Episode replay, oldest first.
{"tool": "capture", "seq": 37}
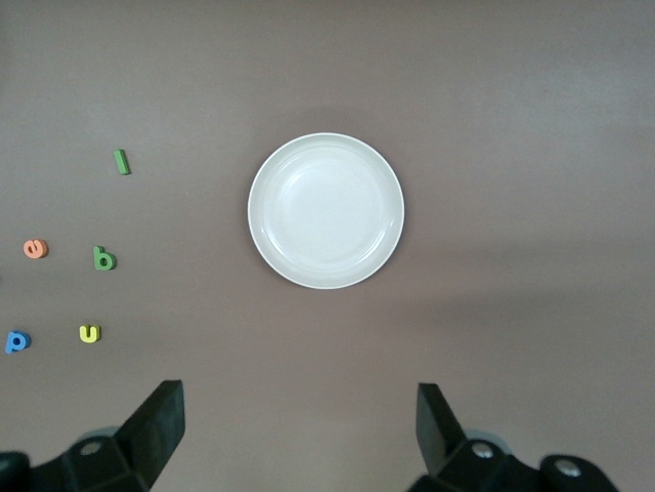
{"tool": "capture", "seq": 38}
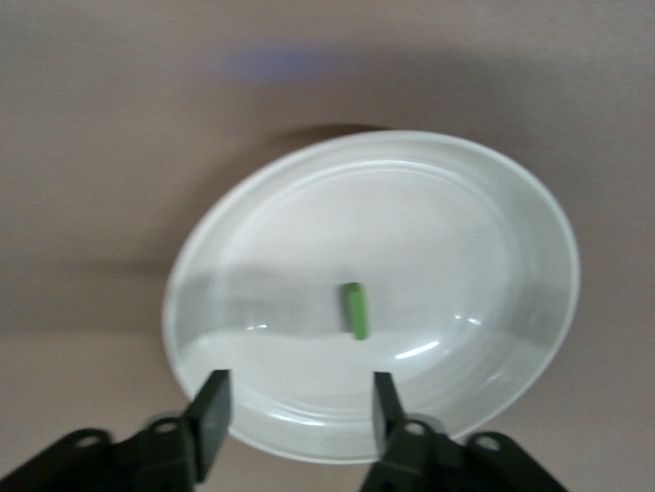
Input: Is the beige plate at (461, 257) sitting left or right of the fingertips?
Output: right
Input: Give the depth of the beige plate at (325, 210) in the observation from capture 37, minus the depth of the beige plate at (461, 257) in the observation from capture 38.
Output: 13 inches
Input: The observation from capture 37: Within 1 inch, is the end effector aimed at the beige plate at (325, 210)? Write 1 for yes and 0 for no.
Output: 0
